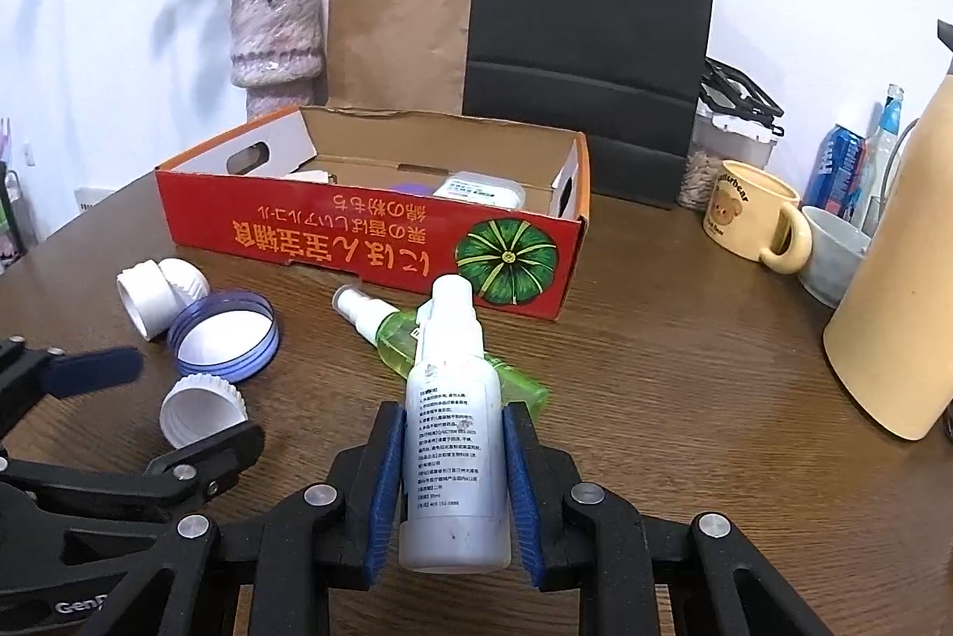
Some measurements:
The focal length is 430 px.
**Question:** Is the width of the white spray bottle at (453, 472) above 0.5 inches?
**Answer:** Yep.

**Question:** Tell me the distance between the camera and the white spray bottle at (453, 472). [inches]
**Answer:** 3.9 inches.

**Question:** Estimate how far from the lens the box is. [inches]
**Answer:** 10.5 inches.

